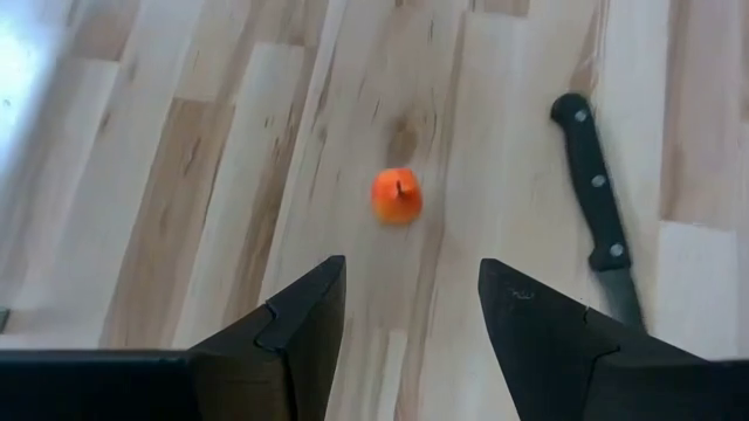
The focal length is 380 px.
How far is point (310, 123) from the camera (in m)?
0.24
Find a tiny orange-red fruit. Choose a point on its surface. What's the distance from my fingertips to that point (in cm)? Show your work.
Where the fingertips would meet: at (412, 279), depth ≈ 11.0 cm
Tiny orange-red fruit: at (396, 191), depth ≈ 20.1 cm
Ahead = object depth − fingertip depth = 20.1 − 11.0 = 9.1 cm
Right of the fingertips ≈ 0.0 cm
Down from the fingertips ≈ -3.1 cm
Distance = √(ahead² + right² + down²) = √(9.1² + 0.0² + (-3.1)²) = 9.6 cm
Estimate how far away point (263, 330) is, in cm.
6.4
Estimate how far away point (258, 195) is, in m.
0.23
